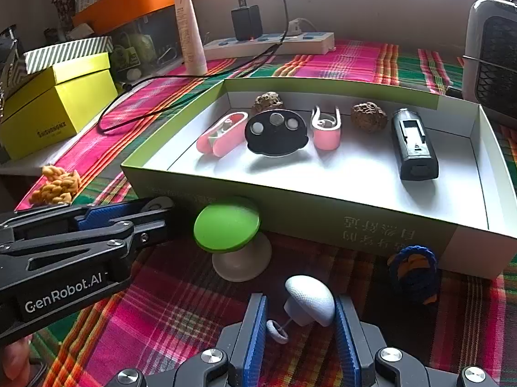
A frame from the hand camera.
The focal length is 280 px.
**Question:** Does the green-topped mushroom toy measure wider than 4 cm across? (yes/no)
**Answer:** No.

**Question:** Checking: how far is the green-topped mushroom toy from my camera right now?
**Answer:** 12.6 cm.

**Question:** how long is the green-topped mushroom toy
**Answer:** 4.2 cm.

